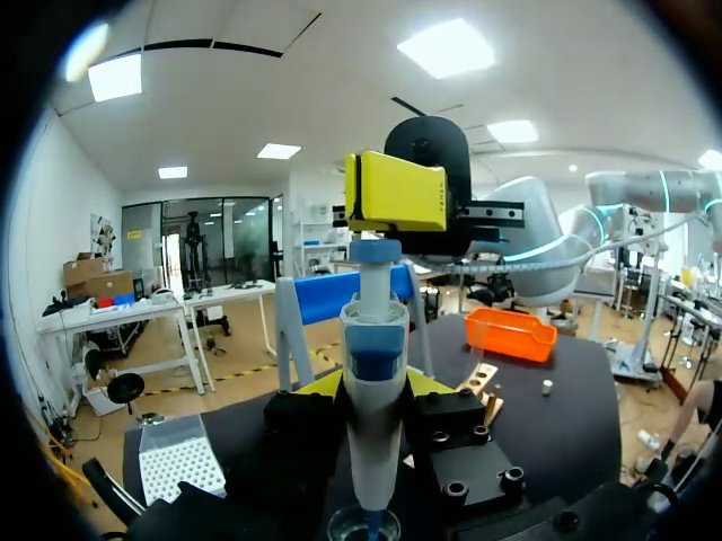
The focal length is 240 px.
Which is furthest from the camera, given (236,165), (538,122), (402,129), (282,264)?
(282,264)

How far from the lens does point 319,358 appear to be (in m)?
2.140

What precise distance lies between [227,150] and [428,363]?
399.1 centimetres

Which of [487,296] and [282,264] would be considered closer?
[487,296]

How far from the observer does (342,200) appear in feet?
17.803

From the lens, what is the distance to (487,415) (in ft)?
1.153

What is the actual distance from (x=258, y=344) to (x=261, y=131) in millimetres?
2696

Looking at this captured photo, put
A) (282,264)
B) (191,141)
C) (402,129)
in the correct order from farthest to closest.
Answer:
(282,264) > (191,141) > (402,129)

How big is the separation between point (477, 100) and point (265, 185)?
17.107 feet

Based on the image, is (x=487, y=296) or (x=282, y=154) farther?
(x=282, y=154)

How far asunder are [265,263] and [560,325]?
19.885ft

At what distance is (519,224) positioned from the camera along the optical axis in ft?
0.451

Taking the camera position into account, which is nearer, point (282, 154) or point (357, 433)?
point (357, 433)

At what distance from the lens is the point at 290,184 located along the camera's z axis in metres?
4.594

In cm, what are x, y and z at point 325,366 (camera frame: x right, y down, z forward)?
(-41.3, 74.8, 199.0)

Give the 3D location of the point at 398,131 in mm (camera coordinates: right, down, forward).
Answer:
(21, -121, 164)

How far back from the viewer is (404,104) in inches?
80.38

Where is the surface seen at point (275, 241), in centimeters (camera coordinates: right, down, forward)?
(-251.0, -104.7, 582.0)

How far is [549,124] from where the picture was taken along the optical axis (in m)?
1.855

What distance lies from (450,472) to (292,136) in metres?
3.667

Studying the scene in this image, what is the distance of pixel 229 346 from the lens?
227.4 centimetres

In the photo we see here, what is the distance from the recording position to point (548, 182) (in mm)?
3785

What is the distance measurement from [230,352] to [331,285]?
7.856 ft
